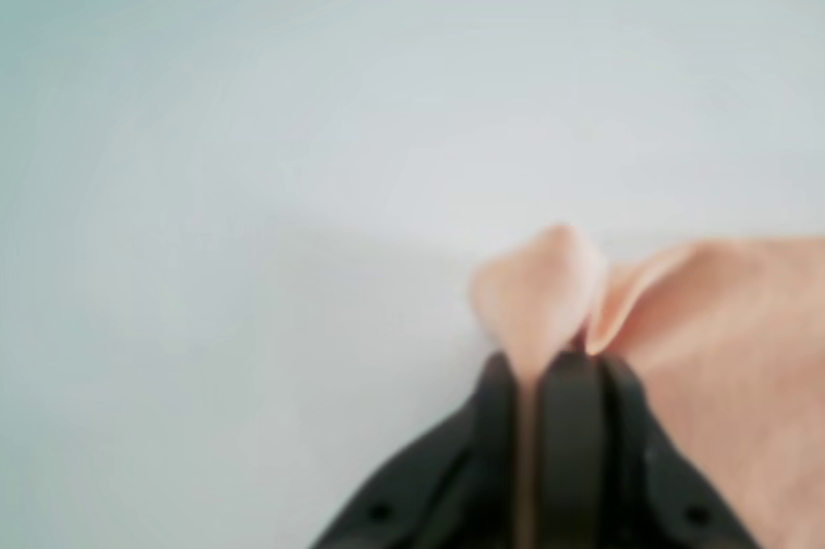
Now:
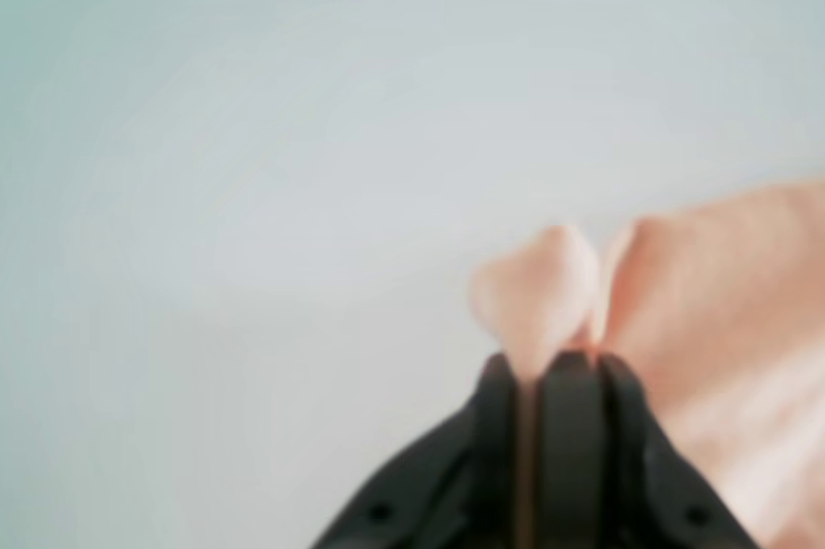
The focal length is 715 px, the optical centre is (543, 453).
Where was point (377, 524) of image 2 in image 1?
on the gripper
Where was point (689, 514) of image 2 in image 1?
on the gripper
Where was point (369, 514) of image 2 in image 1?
on the gripper
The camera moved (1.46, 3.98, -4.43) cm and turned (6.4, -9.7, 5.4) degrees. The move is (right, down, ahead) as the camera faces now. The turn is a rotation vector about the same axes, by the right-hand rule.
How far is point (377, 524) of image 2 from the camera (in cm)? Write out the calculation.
In image 1: it moves with the camera, so can't triangulate
Depth ≈ 8.6 cm
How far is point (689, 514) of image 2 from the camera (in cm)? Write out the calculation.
In image 1: it moves with the camera, so can't triangulate
Depth ≈ 8.8 cm
